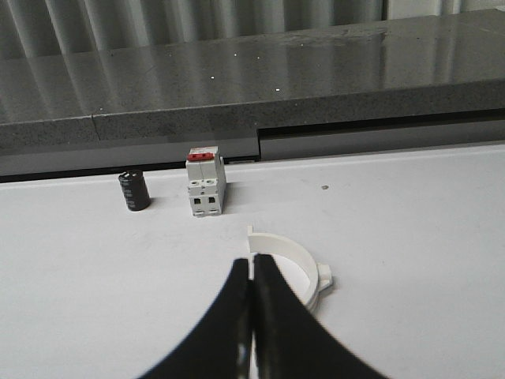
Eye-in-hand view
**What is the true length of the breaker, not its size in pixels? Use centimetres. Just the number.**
8.3

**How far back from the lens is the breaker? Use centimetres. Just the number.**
45.8

